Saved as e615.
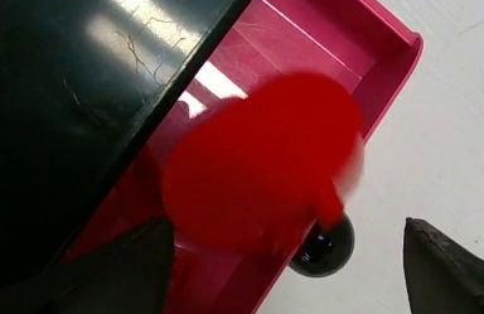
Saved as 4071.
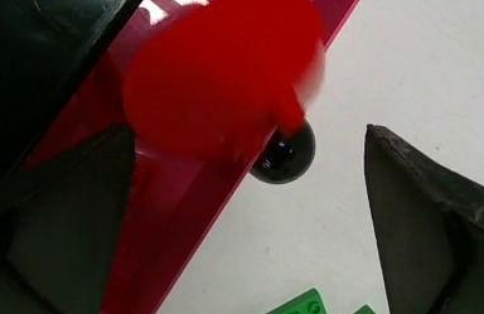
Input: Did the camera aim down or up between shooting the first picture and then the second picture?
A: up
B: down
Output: B
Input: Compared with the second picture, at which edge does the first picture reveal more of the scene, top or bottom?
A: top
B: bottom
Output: A
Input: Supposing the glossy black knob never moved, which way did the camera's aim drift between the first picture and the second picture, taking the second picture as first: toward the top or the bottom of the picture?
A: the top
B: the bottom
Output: A
